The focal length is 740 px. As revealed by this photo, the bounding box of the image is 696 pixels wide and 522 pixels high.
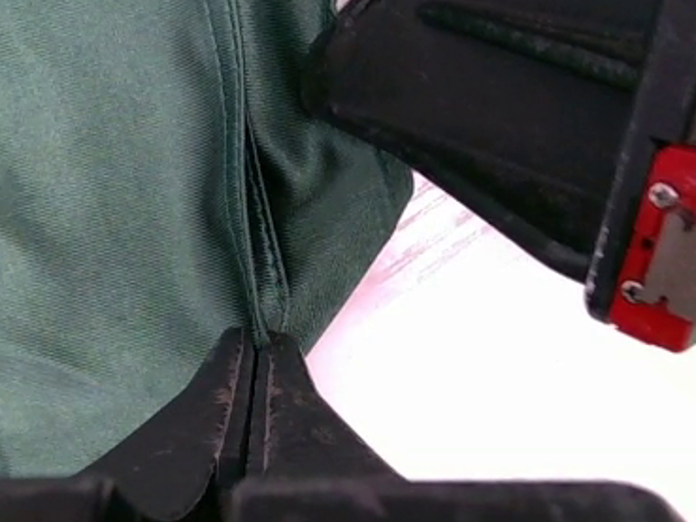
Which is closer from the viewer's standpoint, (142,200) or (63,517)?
(63,517)

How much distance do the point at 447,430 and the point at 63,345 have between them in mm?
88

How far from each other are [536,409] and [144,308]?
0.093m

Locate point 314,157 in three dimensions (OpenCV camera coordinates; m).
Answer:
(-0.007, -0.021, 0.150)

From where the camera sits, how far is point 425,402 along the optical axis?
0.556ft

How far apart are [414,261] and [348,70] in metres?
0.048

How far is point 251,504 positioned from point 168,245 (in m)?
0.121

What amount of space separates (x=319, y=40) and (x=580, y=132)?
0.061 metres

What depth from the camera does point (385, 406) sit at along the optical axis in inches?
6.61

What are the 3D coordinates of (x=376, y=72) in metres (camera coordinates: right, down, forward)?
(0.005, -0.032, 0.125)

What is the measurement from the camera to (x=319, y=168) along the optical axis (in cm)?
15.1

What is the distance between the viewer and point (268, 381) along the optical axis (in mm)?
110

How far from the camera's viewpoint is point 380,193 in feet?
0.510

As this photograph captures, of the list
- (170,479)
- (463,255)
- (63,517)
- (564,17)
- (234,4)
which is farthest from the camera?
(463,255)

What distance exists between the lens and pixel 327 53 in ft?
0.444

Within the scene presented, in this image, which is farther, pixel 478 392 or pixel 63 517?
pixel 478 392

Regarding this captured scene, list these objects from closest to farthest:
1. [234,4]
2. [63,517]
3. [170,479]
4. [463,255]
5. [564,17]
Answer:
[63,517]
[170,479]
[564,17]
[234,4]
[463,255]

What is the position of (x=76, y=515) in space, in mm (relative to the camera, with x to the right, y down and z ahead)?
(-13, 12, 34)

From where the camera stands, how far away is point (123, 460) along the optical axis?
0.264 ft

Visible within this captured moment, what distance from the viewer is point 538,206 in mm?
103

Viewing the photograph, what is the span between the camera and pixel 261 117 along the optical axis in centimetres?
14.6

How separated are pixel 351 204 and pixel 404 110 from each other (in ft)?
0.120

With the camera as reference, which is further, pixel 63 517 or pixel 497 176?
pixel 497 176
